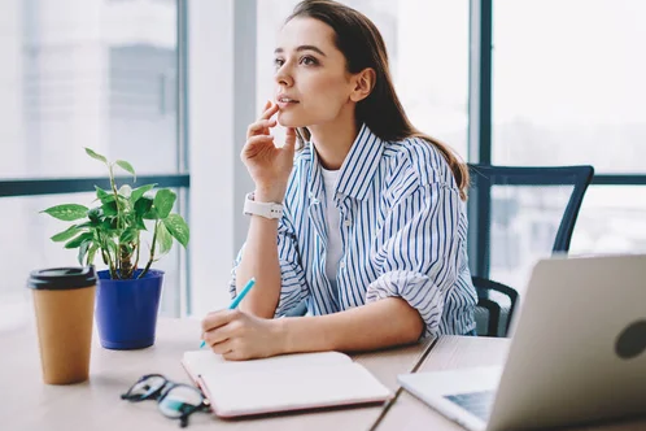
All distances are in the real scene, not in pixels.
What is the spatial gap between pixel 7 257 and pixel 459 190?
4.61 feet

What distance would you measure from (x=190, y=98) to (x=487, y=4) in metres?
1.30

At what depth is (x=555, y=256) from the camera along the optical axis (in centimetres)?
68

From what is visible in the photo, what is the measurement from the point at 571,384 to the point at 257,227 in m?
0.89

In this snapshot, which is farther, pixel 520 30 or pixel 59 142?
pixel 520 30

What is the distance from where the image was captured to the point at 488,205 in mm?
1844

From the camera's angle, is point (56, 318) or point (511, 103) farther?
point (511, 103)

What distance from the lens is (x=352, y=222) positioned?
1.53m

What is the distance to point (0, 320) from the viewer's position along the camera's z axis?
2109 millimetres

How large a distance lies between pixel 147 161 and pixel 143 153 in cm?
4

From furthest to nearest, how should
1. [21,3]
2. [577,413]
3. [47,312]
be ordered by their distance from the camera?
[21,3] > [47,312] > [577,413]

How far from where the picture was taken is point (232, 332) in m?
1.05

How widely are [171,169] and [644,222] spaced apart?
75.7 inches

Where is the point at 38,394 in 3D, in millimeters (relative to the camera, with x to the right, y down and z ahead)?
(-388, 243, 943)

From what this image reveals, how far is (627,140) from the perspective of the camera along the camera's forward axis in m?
2.76

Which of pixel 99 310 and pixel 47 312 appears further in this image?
pixel 99 310

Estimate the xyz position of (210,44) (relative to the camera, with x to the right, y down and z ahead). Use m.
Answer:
(-0.43, -0.66, 2.64)

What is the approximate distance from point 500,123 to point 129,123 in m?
1.52

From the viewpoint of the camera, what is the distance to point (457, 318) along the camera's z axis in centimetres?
155

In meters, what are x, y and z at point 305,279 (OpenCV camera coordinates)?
(-0.04, 0.15, 1.60)

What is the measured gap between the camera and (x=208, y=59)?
8.69ft

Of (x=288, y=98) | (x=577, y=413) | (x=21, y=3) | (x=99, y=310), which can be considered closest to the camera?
(x=577, y=413)

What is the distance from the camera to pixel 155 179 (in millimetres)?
2625
